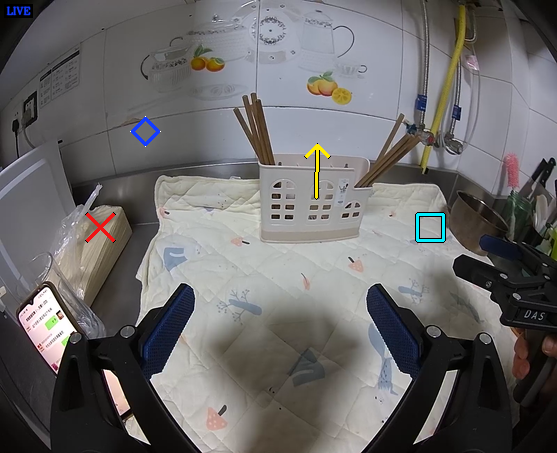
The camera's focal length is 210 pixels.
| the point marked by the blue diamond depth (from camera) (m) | 0.343 |
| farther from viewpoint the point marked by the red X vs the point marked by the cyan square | point marked by the cyan square |
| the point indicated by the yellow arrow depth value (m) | 0.431 |
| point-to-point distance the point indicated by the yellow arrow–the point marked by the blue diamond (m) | 0.366 |
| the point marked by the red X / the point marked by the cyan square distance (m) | 0.729 |
